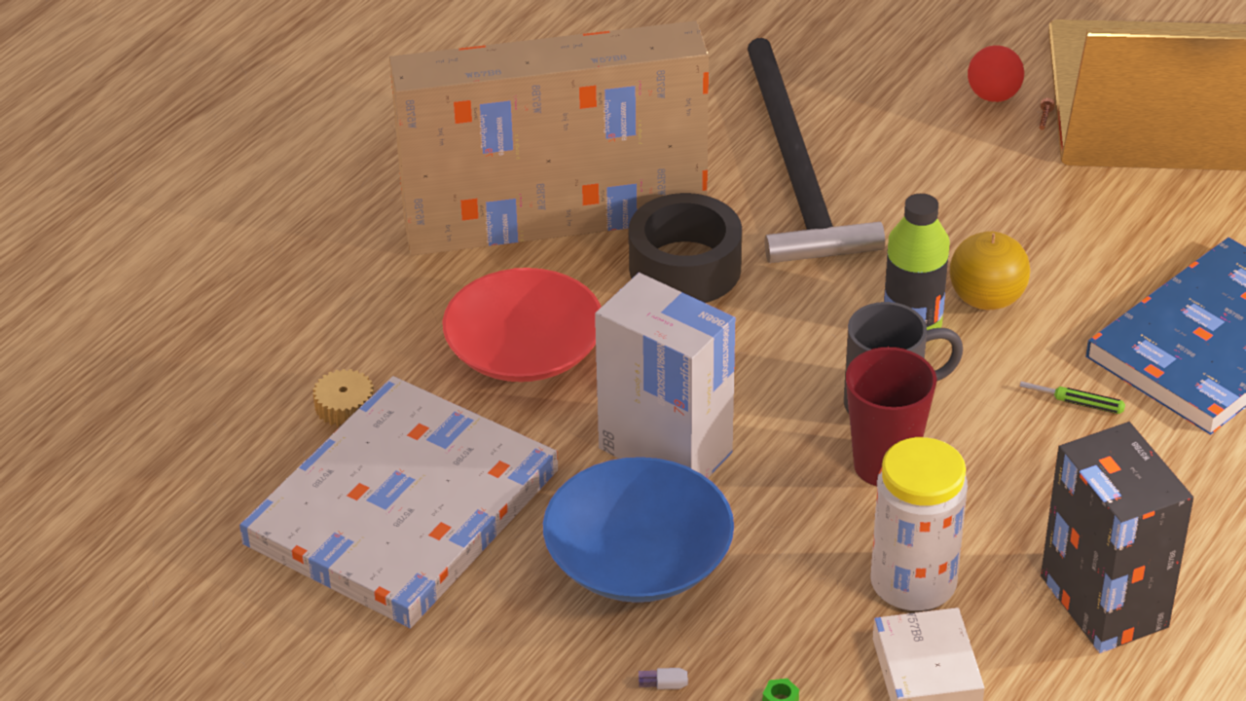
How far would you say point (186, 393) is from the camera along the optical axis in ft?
7.81

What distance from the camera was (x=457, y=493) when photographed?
224.9cm

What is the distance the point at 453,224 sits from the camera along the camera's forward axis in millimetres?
2496

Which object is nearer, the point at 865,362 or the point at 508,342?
the point at 865,362

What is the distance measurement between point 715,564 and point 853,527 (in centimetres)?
15.0

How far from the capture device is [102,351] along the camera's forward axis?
2421mm

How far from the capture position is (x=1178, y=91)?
2479 mm

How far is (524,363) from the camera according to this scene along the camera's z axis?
2.40m

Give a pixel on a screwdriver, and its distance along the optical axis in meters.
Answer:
[1081, 397], 2.343 meters

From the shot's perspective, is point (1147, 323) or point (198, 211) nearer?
point (1147, 323)

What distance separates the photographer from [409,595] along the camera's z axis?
85.21 inches

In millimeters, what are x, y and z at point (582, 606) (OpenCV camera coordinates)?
(-33, 210, 2187)

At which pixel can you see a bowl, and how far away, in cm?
(522, 323), 243.6 cm

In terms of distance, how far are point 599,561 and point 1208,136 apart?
76.6 centimetres

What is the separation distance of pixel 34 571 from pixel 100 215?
18.29 inches

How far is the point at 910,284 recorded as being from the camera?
2.37 meters

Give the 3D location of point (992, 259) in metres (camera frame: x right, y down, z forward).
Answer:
(0.334, -0.082, 2.402)

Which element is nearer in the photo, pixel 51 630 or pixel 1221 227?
pixel 51 630

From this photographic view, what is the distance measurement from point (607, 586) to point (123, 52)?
91.0 centimetres
